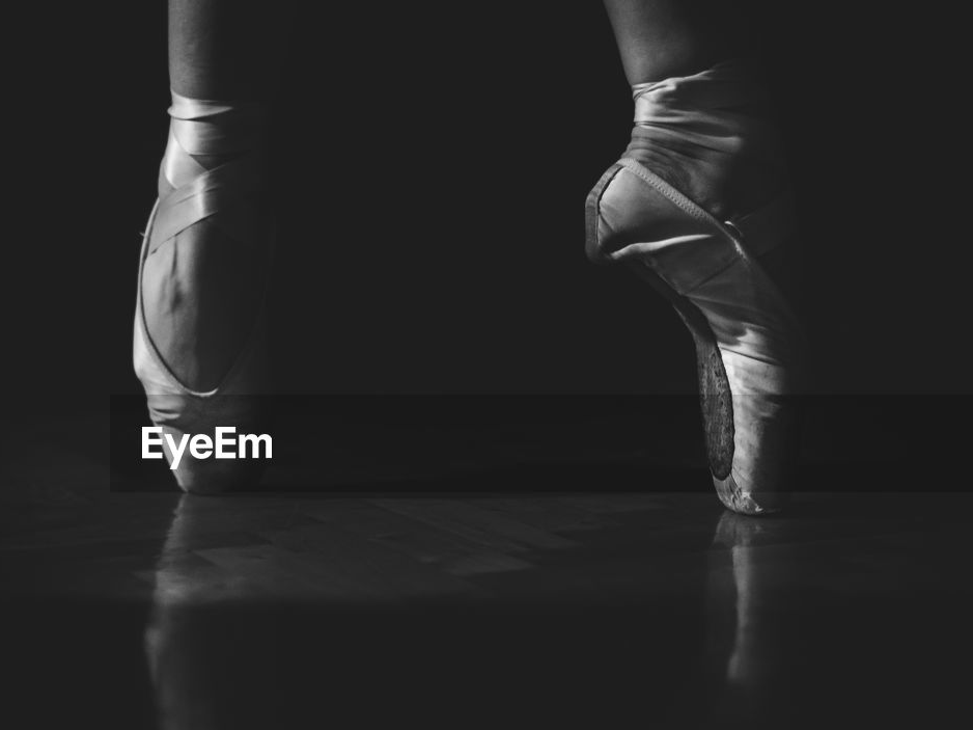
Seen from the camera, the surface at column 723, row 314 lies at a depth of 1.38 m.
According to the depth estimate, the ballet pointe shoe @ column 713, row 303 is 1.39 m from the camera.
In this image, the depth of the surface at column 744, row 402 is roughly 1.38 m.
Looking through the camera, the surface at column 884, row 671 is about 1.08 m away.
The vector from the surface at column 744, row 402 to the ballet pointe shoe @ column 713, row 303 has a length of 0.06 m.
